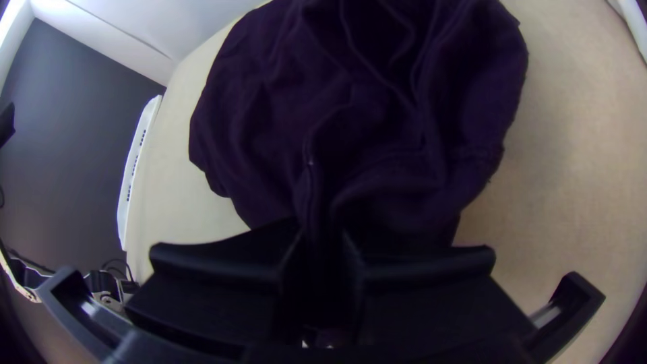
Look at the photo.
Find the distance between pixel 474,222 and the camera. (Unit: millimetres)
About 95 millimetres from the camera.

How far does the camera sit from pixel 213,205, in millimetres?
227 millimetres.

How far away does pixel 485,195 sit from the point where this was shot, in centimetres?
Close to 10 centimetres.

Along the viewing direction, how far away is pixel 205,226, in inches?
Estimated at 9 inches.

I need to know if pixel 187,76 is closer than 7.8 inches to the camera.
No.

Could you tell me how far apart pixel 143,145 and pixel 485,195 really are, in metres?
My estimate is 0.80 metres.

